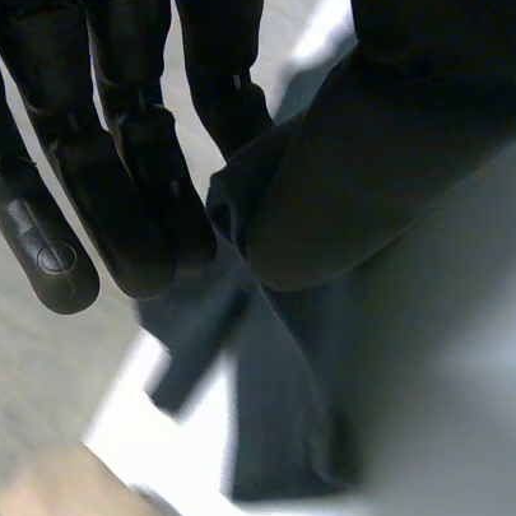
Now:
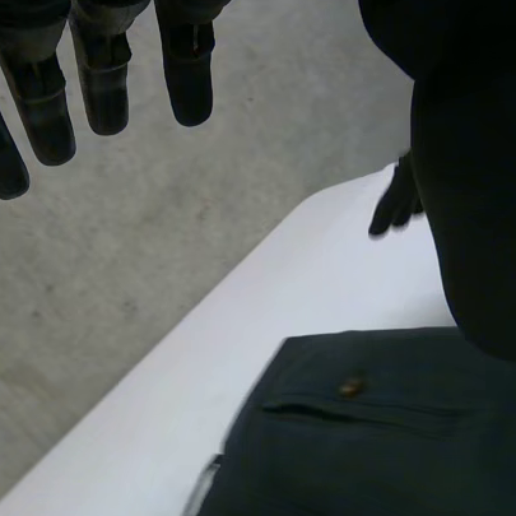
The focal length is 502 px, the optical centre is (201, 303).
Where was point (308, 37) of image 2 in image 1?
out of view
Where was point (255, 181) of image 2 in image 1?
out of view
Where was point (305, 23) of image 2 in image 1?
out of view
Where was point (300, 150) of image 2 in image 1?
out of view
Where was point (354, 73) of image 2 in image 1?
out of view
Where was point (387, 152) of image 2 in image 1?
out of view
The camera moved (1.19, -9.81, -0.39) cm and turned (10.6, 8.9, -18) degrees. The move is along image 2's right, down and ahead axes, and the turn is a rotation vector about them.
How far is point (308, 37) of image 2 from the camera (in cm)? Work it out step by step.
Match in image 1: out of view, so can't triangulate
Depth ≈ 99.9 cm
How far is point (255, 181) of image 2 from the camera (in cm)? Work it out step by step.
Match in image 1: out of view, so can't triangulate
Depth ≈ 90.2 cm
